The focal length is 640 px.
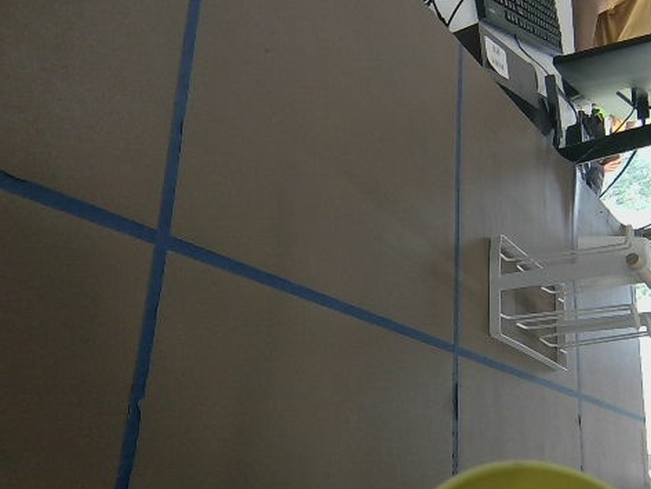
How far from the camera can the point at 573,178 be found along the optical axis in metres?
1.135

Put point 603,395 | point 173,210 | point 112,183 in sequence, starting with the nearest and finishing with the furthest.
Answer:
point 112,183
point 173,210
point 603,395

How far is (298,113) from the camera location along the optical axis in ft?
1.793

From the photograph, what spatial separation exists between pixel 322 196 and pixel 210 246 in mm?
139

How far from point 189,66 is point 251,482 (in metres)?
0.294

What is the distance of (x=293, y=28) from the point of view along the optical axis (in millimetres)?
560

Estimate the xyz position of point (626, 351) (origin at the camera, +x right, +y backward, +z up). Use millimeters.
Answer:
(594, -1243, -211)

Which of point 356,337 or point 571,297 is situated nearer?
point 356,337

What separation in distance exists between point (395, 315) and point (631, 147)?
82.1cm

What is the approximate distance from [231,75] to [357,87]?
0.172m

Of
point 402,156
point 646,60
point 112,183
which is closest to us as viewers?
point 112,183

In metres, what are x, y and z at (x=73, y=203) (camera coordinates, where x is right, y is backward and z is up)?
(-0.144, -0.372, 0.023)

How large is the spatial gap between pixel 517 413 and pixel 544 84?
2.769 feet

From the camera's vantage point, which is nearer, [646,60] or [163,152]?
[163,152]

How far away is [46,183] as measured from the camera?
361mm

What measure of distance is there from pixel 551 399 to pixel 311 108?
57.9cm

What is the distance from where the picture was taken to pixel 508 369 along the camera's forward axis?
31.41 inches

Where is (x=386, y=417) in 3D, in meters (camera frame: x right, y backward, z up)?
(0.056, -0.577, -0.158)

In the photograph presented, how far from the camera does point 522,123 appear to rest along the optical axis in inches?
38.30

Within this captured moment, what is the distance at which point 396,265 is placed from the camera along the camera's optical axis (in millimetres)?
630

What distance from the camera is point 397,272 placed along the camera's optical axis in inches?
24.83

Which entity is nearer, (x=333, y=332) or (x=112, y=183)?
(x=112, y=183)

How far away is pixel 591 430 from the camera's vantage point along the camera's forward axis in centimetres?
100.6
